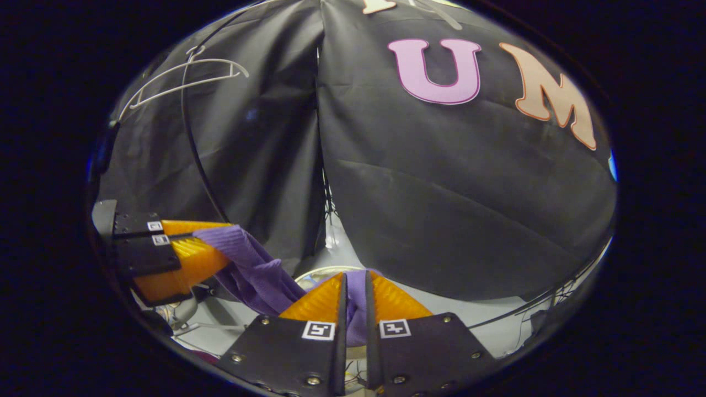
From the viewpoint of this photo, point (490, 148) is 33.2 cm away.
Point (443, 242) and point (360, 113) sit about 58.1 cm from each other.
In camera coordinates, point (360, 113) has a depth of 51.4 cm.
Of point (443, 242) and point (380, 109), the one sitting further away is point (443, 242).
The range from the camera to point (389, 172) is 56.0 cm.
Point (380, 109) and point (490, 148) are 34.9 cm apart.
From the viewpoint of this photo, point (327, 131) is 61.3 cm away.
